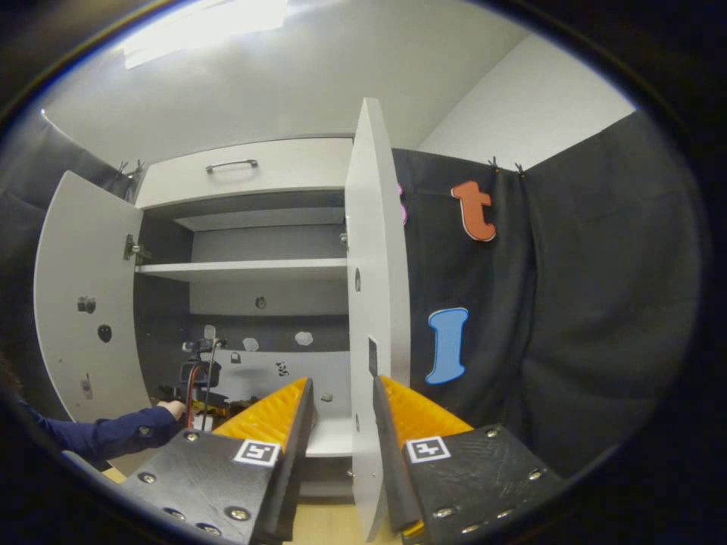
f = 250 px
**what depth is point <494, 118> at**
116.5 cm.

**What depth does the camera see the top drawer located at <248, 174> at?**
40.7 cm.

**Guess how far point <505, 147> is from the lens.**
112.7 cm.

